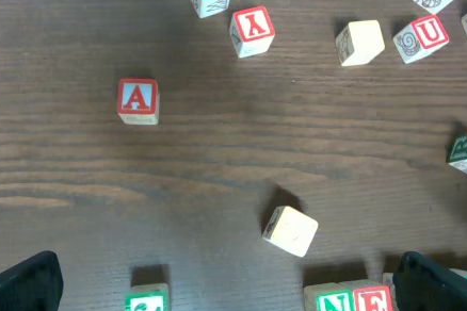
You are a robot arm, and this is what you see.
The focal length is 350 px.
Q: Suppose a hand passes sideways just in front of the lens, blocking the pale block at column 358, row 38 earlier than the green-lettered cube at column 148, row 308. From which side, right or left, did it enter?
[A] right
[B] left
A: A
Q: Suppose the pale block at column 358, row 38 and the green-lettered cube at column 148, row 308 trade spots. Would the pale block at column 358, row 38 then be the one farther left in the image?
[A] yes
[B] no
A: A
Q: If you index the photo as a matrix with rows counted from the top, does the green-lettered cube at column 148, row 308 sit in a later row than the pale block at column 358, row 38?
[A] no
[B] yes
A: B
